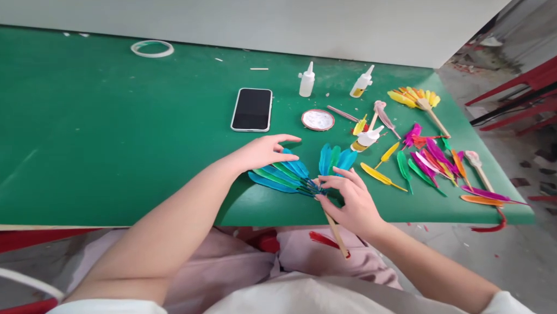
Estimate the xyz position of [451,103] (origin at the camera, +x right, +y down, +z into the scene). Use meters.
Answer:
(0.496, -0.206, 0.410)

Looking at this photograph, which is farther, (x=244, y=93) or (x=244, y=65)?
(x=244, y=65)

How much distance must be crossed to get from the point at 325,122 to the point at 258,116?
147mm

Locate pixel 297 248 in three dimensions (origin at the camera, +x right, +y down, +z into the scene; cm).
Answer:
(3.7, 23.0, 33.7)

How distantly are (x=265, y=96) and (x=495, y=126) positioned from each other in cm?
217.3

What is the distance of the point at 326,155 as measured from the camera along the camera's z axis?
1.016 ft

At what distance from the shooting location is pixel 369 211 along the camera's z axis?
0.743 ft

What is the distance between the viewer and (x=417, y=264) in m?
0.215

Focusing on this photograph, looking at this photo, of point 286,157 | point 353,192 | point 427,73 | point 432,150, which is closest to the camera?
point 353,192

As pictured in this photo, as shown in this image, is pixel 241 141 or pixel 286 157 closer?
pixel 286 157

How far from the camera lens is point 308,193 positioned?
292 mm

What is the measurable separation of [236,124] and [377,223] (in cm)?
33.1

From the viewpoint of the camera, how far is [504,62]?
143.4 centimetres

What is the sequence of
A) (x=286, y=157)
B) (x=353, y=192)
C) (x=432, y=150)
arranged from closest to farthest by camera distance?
(x=353, y=192), (x=286, y=157), (x=432, y=150)

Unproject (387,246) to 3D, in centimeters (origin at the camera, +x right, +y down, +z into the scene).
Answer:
(14.6, 15.9, 21.8)

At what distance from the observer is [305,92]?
15.56 inches

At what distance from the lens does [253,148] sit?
26.4 cm

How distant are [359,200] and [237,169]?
7.06 inches

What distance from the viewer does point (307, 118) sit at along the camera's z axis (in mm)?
370

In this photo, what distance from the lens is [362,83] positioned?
1.201ft

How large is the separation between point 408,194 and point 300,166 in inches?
8.34

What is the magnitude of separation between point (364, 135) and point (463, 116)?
1.244 feet

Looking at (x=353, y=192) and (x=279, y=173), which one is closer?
(x=353, y=192)
